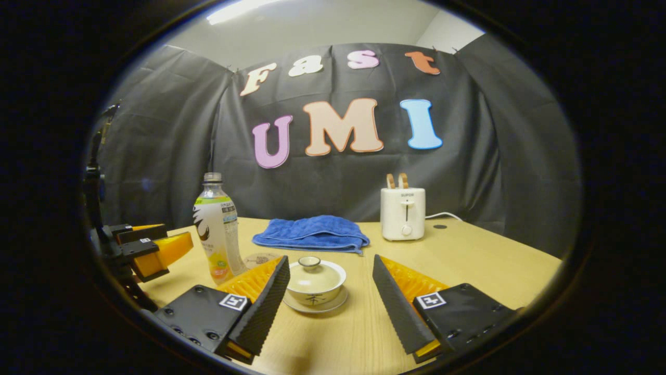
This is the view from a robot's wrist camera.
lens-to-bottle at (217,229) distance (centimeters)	18.0
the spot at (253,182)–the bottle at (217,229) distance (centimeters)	81.0
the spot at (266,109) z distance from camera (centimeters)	86.9
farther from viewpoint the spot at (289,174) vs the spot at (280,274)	spot at (289,174)
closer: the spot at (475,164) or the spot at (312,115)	spot at (475,164)
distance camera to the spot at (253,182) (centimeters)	91.4
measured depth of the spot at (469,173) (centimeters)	57.4
